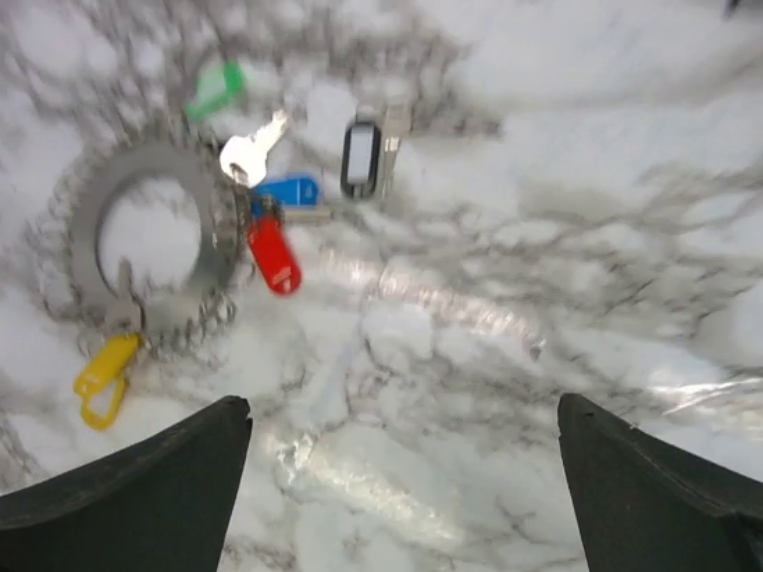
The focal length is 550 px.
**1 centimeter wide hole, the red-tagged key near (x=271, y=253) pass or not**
no

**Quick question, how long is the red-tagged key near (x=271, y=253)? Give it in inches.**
close to 1.9 inches

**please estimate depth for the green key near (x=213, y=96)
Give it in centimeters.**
About 34.8 centimeters.

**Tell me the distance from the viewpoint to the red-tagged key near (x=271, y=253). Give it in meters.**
It's 0.319 meters away.

